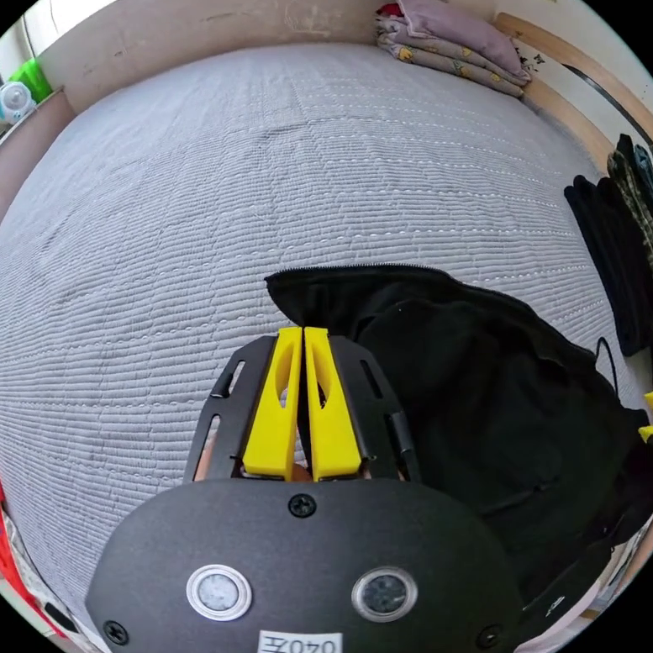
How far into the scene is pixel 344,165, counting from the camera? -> It's roughly 11.7 in from the lens.
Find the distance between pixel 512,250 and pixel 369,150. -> It comes to 10.3 in.
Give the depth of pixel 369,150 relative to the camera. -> Somewhere near 12.3 in.
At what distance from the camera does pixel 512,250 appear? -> Its depth is about 10.4 in.
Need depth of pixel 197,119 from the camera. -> Estimated at 13.8 in.
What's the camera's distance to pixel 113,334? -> 8.1 in from the camera.
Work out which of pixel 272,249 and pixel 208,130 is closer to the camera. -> Pixel 272,249 is closest.
